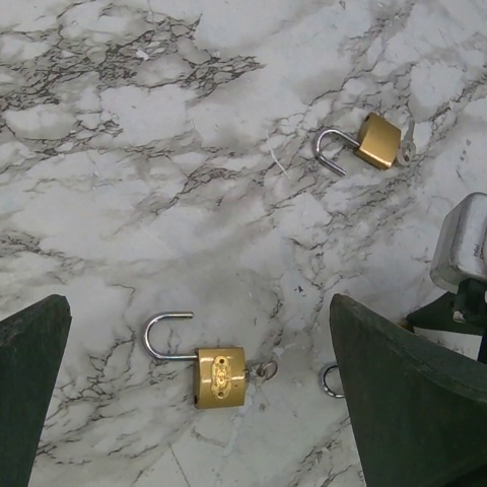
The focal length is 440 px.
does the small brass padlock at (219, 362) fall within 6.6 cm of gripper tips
No.
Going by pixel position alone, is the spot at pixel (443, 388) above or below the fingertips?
Below.
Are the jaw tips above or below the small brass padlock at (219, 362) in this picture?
Above.
